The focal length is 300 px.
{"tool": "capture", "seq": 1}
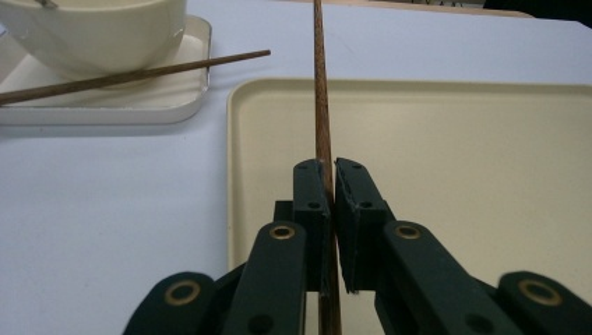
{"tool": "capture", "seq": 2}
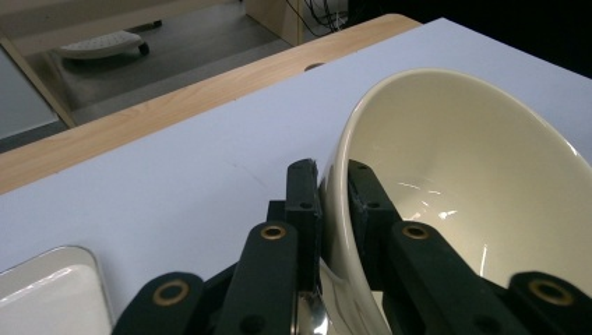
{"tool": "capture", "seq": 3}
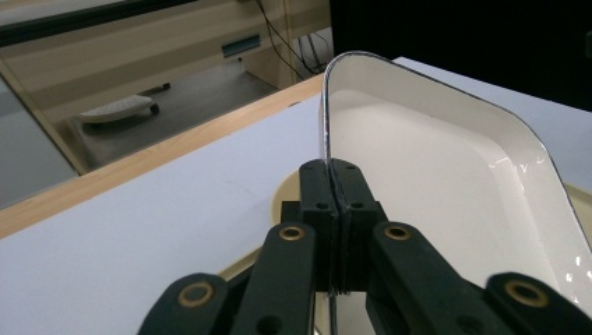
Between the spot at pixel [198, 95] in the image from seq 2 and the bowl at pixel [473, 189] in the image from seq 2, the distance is 370 mm.
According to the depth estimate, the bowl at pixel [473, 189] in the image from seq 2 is 135 mm from the camera.
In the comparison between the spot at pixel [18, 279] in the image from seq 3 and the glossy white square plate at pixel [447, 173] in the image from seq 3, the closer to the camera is the glossy white square plate at pixel [447, 173] in the image from seq 3.
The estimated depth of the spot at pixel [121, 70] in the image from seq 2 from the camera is 1524 mm.
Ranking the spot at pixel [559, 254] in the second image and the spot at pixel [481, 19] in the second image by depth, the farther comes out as the spot at pixel [481, 19] in the second image.
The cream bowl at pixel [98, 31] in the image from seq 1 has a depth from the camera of 171 mm.
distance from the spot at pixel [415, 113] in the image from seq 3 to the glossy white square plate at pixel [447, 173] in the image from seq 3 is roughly 51 mm
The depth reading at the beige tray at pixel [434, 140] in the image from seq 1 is 227 mm.
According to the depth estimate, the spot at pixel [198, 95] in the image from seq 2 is 416 mm from the camera.
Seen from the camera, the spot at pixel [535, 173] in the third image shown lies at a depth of 213 mm.
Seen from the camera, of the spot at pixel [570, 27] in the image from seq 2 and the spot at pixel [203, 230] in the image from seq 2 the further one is the spot at pixel [570, 27] in the image from seq 2.
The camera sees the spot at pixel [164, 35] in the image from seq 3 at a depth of 1266 mm.
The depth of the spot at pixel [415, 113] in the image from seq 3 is 225 mm.
